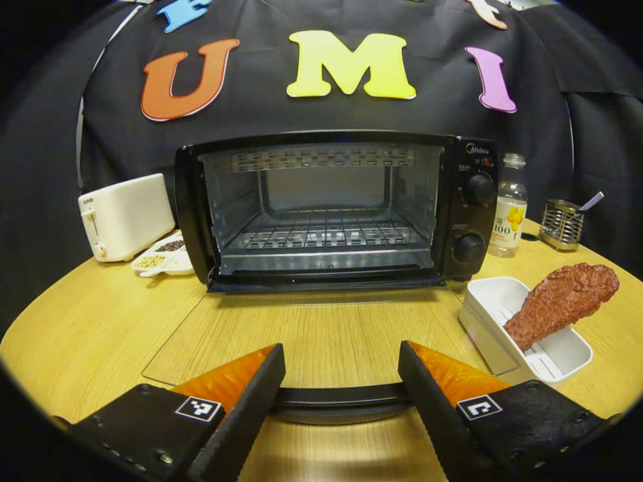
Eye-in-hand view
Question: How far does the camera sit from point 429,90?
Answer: Around 0.491 m.

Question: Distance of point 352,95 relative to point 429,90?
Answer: Around 0.212 m.

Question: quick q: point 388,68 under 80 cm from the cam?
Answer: Yep.

